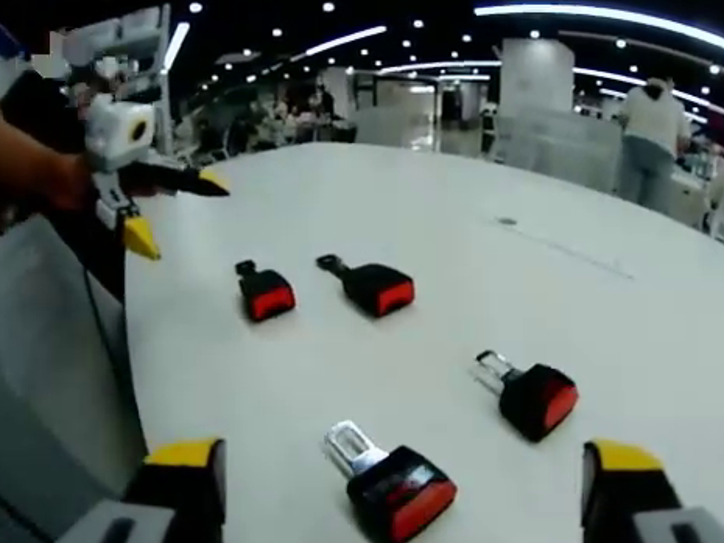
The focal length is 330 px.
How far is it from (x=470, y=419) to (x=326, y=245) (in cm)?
34.2

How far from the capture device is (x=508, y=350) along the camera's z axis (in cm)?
26.7

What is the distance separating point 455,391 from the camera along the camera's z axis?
0.23 meters

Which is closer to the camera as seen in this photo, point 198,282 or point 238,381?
point 238,381

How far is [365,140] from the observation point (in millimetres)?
1989

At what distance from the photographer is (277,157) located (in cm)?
142.1

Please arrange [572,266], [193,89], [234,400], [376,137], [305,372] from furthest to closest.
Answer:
[193,89]
[376,137]
[572,266]
[305,372]
[234,400]

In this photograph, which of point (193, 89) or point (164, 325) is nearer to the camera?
point (164, 325)

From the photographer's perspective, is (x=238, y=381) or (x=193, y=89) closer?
(x=238, y=381)

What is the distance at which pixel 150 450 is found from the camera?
18.4 centimetres

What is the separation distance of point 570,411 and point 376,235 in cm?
38.0

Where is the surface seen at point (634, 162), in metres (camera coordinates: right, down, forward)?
(1.922, -0.857, 1.666)

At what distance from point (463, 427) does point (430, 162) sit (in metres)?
1.04

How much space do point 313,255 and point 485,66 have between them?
6.38m

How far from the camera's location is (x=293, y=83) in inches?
214.82

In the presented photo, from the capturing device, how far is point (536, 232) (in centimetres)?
52.2

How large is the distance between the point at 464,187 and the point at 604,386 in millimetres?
664

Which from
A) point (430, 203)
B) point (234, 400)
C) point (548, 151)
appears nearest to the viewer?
point (234, 400)

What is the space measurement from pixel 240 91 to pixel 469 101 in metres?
4.21

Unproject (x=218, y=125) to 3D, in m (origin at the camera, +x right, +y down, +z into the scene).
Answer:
(-2.480, -2.552, 4.887)

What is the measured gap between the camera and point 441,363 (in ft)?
0.85

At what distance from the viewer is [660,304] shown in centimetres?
31.2

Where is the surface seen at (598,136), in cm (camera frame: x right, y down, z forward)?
(86.2, -53.7, 91.7)
